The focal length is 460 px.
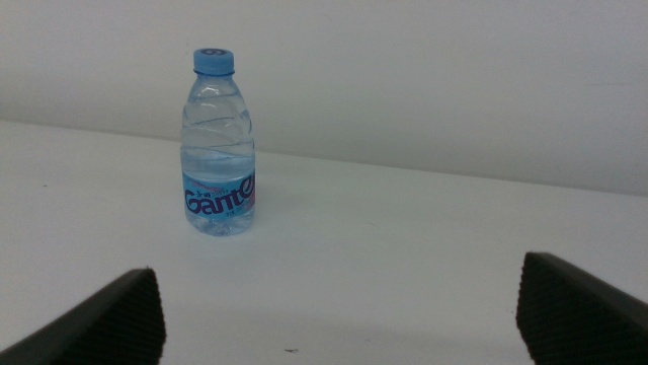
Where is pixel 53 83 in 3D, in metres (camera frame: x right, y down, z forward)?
(-0.366, -0.140, 0.638)

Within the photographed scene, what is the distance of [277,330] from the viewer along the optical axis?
34.1 centimetres

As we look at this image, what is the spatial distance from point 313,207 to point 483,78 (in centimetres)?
28.3

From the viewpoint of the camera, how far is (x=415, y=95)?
0.603m

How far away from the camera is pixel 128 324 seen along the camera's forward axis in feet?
0.345

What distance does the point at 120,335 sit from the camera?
102 millimetres

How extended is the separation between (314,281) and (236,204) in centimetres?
9.6

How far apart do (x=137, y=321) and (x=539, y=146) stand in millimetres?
624

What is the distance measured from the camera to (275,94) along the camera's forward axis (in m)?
0.620

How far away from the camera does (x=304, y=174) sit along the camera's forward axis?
56.6 centimetres

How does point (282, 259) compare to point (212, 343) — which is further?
point (282, 259)

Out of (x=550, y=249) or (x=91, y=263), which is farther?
(x=550, y=249)

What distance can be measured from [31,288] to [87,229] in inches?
3.23

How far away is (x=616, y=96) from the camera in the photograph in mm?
581

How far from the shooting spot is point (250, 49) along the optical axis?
0.594 meters

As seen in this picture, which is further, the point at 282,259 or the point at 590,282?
the point at 282,259

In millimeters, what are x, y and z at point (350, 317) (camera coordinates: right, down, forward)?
(27, 104, 360)

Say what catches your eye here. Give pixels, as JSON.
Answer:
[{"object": "water bottle", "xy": [219, 144]}]
